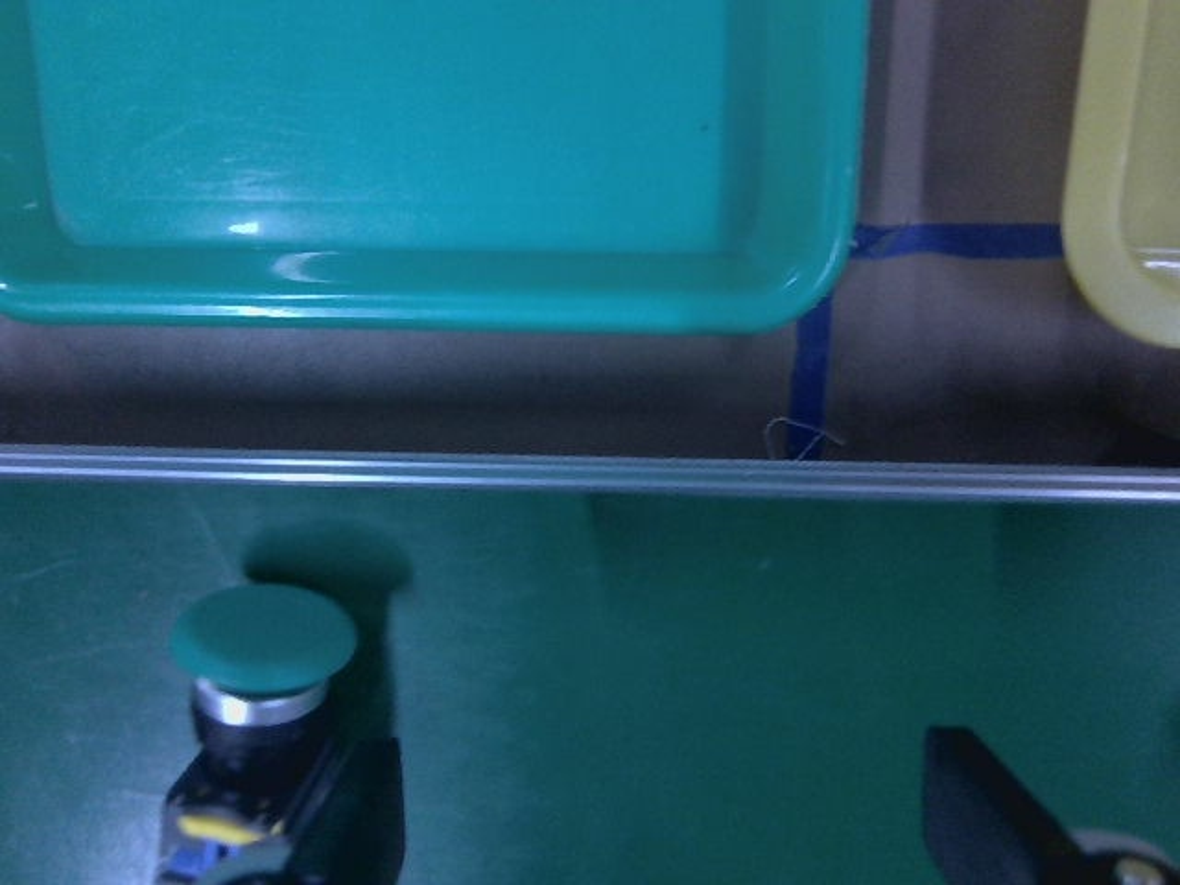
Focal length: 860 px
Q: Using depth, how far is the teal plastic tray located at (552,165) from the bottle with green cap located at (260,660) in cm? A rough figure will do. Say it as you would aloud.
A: fifteen centimetres
